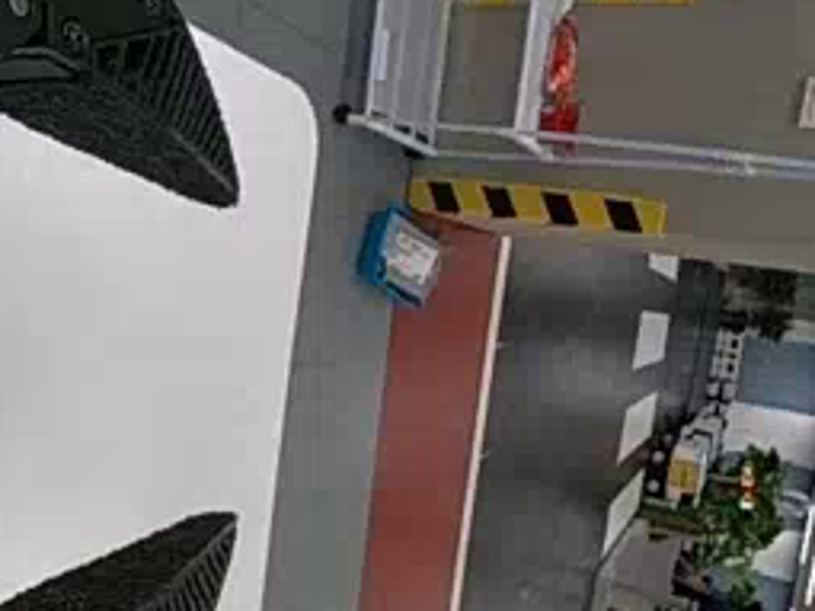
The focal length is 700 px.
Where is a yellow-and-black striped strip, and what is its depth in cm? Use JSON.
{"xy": [564, 209], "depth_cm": 200.9}
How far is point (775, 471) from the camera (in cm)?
980.1
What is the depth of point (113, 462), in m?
0.371
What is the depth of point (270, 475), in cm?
49.2
